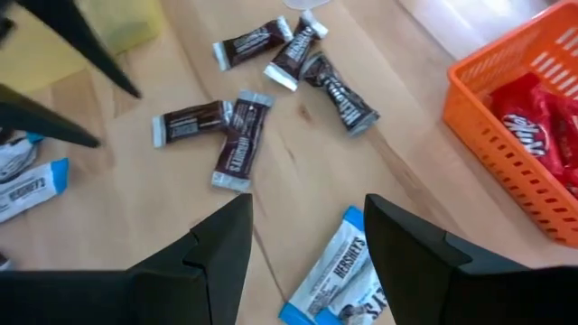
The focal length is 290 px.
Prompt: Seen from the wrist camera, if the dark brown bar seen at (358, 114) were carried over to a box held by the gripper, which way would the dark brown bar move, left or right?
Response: left

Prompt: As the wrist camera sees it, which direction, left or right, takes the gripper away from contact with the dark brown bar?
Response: left

